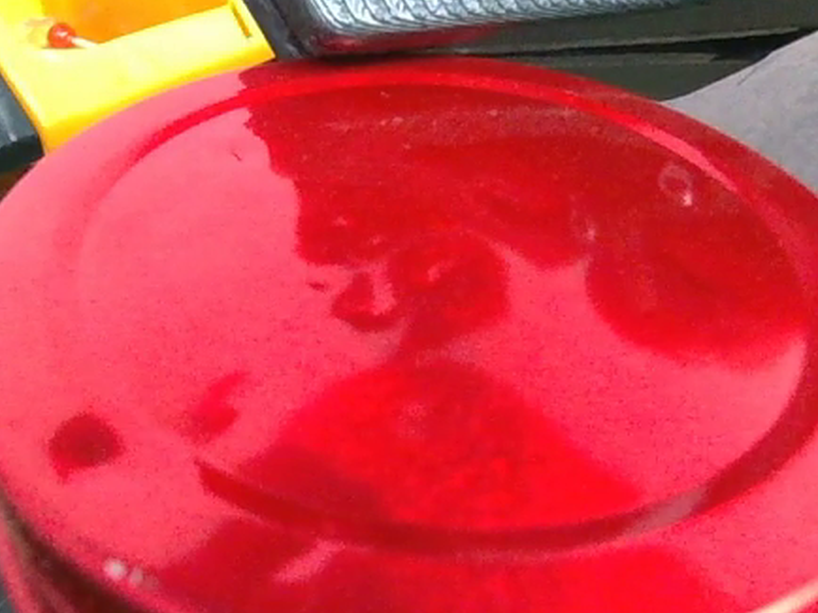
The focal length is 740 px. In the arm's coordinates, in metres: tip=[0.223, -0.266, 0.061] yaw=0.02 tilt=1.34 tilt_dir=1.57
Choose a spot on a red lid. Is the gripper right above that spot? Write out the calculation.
Red lid: pixel (449, 380)
Spot straight below the gripper: (396, 537)
Error right in the picture ≈ 0.000 m
Error up in the picture ≈ -0.019 m (measured in the arm's xy plane; from this camera angle, the point appears above the landing spot)
Picture right, in the arm's axes = (cos(yaw), sin(yaw)) = (cos(0.02), sin(0.02)) = (1.000, 0.020)
Picture up, in the arm's axes = (-sin(yaw), cos(yaw)) = (-0.020, 1.000)
Move = error right × picture right + error up × picture up = 0.000 × (1.000, 0.020) + (-0.019) × (-0.020, 1.000) = (0.000, -0.019) m
Target = tip + move = (0.223, -0.266) + (0.000, -0.019) = (0.223, -0.285) m
Length of the move = √(0.000² + (-0.019)²) = 0.019 m
Lined up (within 0.02 m)? 0.019 < 0.02, so yes
